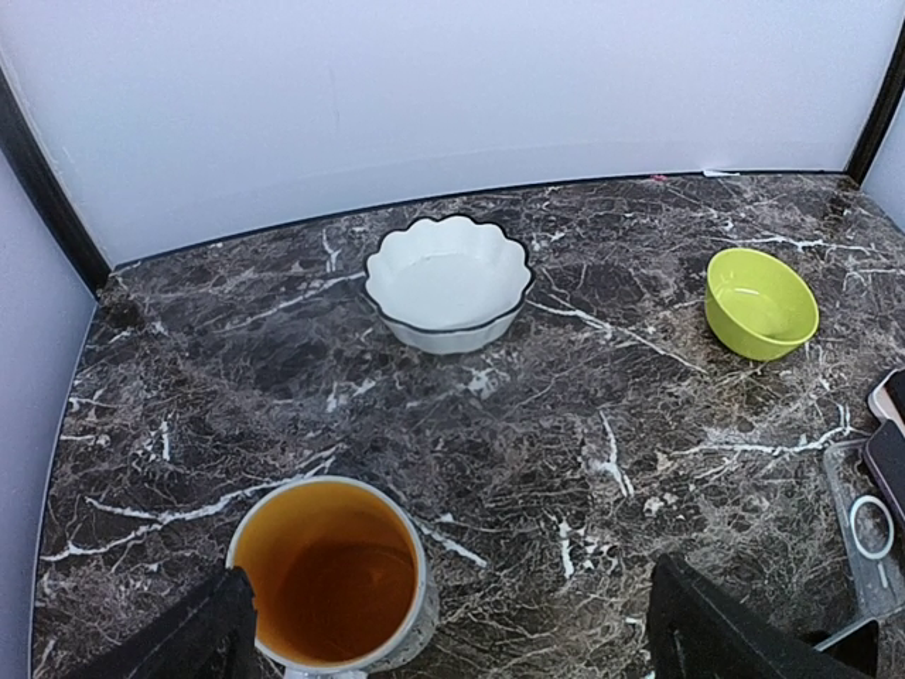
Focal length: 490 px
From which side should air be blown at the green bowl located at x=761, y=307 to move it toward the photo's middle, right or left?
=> Right
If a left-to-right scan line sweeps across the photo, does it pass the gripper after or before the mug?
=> After
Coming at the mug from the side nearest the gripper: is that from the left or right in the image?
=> Right
